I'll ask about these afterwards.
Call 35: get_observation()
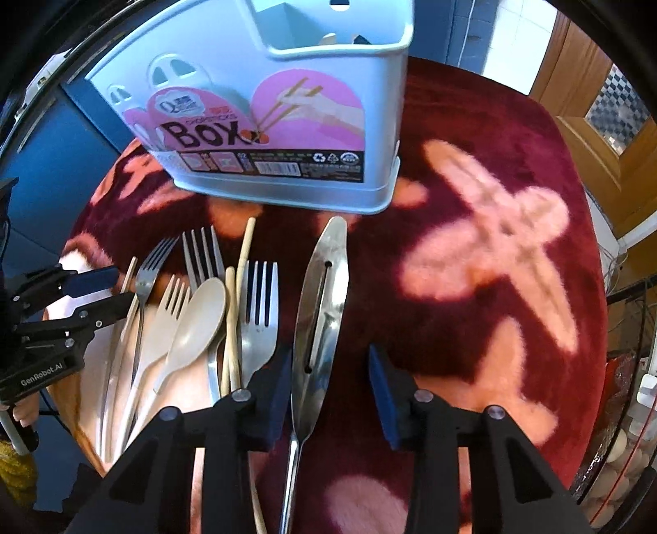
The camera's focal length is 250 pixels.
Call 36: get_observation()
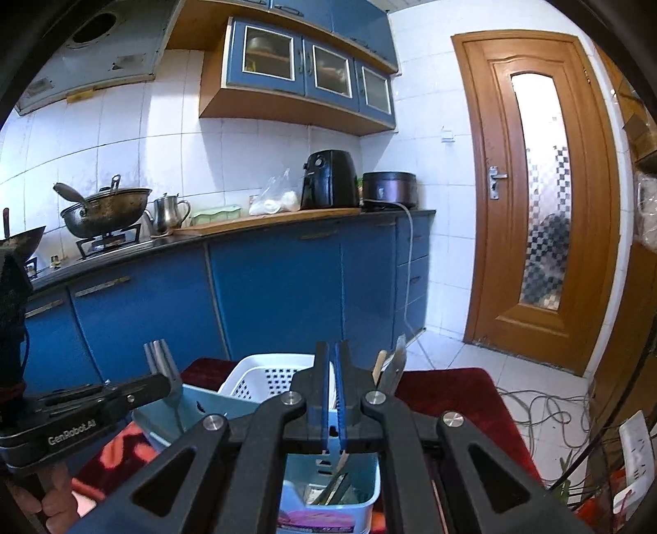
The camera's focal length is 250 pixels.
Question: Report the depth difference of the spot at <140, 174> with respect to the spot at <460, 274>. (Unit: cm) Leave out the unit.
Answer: -60

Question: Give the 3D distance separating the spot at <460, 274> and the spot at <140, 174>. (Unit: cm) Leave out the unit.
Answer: 171

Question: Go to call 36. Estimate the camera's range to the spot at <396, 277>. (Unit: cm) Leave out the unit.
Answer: 121

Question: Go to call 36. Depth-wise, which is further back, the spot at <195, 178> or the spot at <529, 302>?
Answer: spot at <529, 302>

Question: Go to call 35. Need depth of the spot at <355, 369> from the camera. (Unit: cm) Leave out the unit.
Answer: 12

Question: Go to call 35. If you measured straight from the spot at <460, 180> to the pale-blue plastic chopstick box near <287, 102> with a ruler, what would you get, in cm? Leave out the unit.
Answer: 13

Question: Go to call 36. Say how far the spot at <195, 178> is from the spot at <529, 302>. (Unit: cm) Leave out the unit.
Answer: 180

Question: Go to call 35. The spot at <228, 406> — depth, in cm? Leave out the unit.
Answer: 7

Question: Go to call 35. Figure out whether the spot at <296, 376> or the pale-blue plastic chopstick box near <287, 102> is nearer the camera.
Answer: pale-blue plastic chopstick box near <287, 102>

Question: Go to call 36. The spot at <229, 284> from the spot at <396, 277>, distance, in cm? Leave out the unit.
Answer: 83

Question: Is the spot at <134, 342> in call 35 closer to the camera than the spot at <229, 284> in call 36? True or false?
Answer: True.

